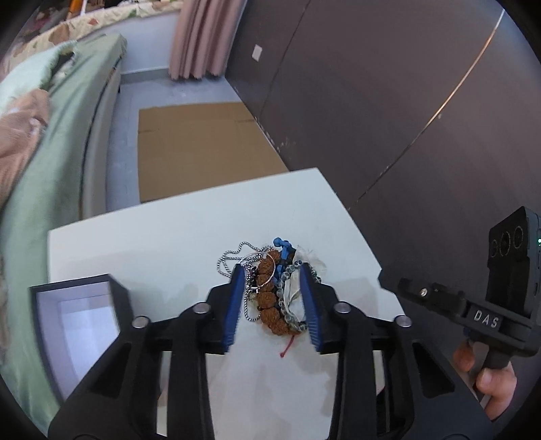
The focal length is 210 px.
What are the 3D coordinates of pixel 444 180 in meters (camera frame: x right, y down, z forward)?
(0.480, -0.100, 0.420)

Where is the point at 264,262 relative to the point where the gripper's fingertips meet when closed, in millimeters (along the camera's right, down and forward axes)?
(-7, 14, 87)

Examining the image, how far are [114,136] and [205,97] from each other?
659 millimetres

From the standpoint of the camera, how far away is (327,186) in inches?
13.72

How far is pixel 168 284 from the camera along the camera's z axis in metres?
0.194

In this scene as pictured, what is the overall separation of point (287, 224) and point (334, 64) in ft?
2.333

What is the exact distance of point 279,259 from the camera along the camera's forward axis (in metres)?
0.223

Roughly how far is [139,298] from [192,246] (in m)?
0.087

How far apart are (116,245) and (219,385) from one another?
0.623ft

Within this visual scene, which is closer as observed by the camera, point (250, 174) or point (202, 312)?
point (202, 312)

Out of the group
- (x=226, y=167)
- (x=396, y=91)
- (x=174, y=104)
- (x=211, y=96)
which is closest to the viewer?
(x=396, y=91)

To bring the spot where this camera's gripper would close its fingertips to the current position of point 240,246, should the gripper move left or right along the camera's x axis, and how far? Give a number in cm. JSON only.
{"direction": "left", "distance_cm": 3.6}

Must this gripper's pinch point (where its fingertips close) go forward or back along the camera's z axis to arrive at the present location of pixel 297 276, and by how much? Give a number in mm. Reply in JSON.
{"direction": "forward", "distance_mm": 79}

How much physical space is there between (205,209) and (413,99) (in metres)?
0.623

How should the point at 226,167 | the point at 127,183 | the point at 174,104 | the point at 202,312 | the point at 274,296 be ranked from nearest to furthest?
the point at 202,312, the point at 274,296, the point at 127,183, the point at 226,167, the point at 174,104

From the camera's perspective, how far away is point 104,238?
0.188 m

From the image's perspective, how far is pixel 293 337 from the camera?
20.6cm

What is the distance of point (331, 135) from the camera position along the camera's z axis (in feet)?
2.421

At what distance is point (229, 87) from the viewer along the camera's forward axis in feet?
4.384

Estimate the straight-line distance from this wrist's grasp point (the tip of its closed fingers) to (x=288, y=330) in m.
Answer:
0.105

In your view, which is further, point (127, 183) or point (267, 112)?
point (267, 112)

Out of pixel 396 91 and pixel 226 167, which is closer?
pixel 396 91

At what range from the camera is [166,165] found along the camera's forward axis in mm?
808

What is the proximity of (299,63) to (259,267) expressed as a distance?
3.068 ft

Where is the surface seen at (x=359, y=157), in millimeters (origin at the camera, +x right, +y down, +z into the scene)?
(311, -206, 659)

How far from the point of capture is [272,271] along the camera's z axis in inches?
8.43

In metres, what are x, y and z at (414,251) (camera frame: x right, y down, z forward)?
(0.460, 0.109, 0.543)
